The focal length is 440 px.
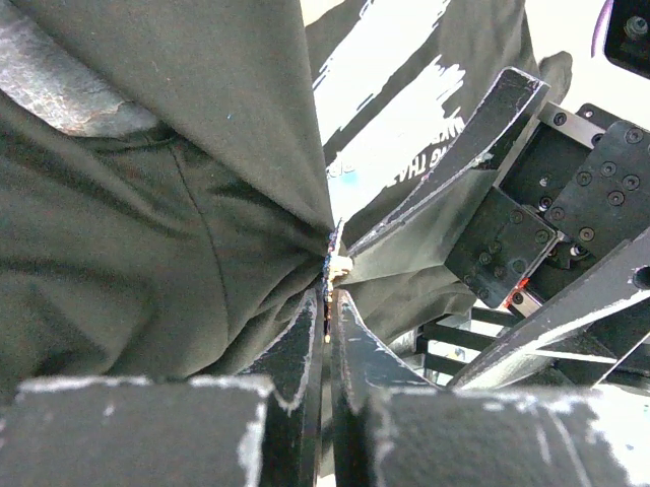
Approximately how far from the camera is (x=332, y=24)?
0.22 m

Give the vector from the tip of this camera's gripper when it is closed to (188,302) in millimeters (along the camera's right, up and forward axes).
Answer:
(-56, -5, 27)

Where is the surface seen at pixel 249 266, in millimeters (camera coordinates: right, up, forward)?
(-34, -10, 197)

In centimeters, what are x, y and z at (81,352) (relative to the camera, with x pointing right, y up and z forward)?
(-8.3, -3.7, 15.0)

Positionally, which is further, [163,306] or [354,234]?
[354,234]

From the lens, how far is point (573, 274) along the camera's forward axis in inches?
7.88

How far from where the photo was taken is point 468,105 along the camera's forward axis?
1.098ft

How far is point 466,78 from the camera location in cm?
32.9

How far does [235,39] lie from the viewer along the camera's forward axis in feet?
0.55

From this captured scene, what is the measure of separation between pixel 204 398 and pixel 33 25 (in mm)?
148

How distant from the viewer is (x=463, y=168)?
0.18 meters

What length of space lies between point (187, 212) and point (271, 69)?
0.07 meters

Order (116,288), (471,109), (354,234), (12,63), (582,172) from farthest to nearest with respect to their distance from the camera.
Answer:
1. (471,109)
2. (354,234)
3. (582,172)
4. (116,288)
5. (12,63)

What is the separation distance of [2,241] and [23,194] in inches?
0.61

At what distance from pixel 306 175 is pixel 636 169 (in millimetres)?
136

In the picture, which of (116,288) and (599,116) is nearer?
(116,288)

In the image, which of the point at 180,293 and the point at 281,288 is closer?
the point at 180,293

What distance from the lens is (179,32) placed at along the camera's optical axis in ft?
0.49

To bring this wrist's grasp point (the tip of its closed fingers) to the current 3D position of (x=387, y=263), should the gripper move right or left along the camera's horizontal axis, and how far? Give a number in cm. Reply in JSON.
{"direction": "right", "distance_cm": 2.6}

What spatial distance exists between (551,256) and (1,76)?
221mm

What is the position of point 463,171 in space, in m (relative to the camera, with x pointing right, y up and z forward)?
(0.058, 0.030, 0.183)

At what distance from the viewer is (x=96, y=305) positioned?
153 millimetres

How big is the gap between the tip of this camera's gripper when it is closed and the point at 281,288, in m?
0.06

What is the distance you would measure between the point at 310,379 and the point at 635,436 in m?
0.06

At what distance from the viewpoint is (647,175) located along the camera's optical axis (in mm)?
165

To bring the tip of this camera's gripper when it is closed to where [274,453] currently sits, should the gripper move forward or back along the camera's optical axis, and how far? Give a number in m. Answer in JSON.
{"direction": "back", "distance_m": 0.109}

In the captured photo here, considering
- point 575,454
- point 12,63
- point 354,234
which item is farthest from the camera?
point 354,234
